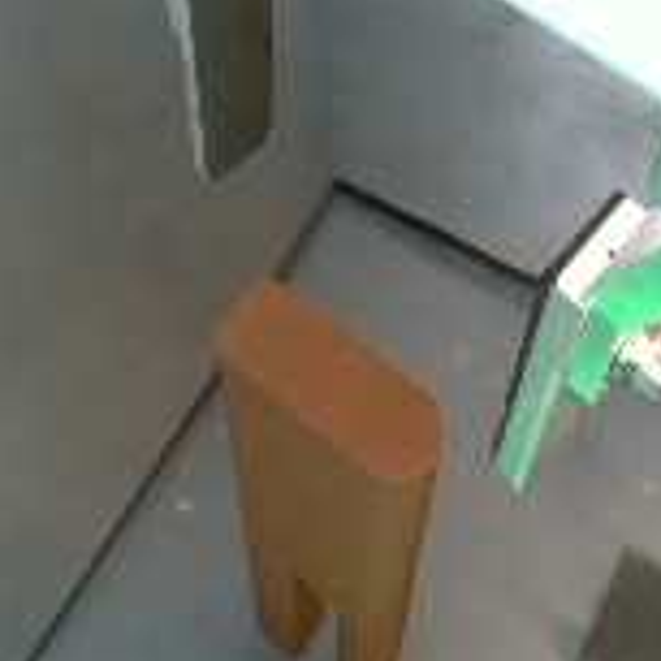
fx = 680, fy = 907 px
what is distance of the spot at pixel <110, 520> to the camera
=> 30.8 centimeters.
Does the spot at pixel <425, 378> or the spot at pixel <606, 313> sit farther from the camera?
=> The spot at pixel <425, 378>.
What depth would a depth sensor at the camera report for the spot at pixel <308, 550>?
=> 21.1 centimeters.
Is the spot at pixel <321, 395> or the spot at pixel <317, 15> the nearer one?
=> The spot at pixel <321, 395>.
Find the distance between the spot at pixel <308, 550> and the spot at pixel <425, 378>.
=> 16.8 centimeters.
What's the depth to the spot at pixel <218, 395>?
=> 35.8 centimeters.
